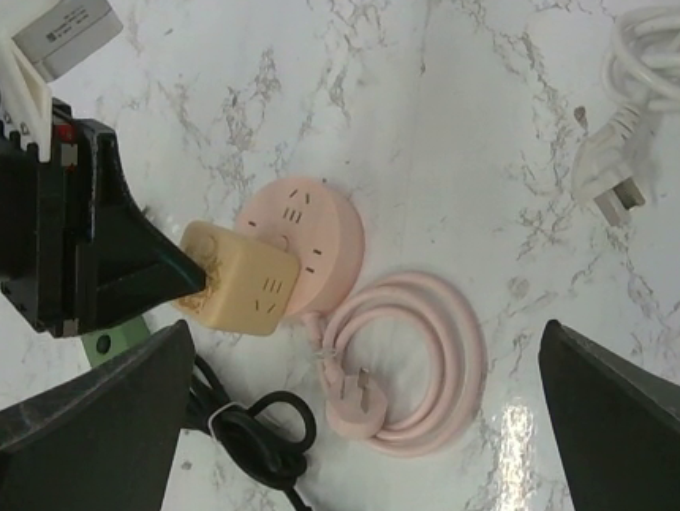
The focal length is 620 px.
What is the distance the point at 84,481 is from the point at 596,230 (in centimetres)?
30.2

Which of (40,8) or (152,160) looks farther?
(152,160)

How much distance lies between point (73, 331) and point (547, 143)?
276 mm

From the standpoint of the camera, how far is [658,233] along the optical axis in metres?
0.31

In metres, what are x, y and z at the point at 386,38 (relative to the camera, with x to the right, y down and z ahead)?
(0.035, -0.159, 0.453)

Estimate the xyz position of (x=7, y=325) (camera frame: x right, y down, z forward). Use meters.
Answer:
(-0.351, 0.074, 0.667)

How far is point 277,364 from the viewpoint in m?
0.44

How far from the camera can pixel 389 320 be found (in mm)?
397

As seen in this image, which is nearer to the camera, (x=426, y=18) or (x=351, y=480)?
(x=351, y=480)

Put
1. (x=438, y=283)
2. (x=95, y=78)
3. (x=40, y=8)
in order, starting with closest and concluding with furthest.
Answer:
(x=40, y=8) → (x=438, y=283) → (x=95, y=78)

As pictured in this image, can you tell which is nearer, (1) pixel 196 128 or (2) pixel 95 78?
(1) pixel 196 128

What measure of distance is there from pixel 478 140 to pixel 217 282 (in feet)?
0.60

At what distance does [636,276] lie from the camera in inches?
12.44

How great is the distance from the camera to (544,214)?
1.156ft

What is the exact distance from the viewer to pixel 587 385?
0.375 feet

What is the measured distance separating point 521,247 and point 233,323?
0.18 meters

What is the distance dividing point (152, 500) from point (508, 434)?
254 millimetres

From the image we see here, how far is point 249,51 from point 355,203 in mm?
197

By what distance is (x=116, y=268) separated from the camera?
307 mm

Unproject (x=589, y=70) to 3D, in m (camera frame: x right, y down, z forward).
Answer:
(0.147, -0.109, 0.357)

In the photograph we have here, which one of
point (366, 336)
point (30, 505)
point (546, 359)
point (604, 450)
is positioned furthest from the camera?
point (366, 336)

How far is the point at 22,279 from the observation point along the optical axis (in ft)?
0.93

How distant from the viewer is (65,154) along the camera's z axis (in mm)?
262
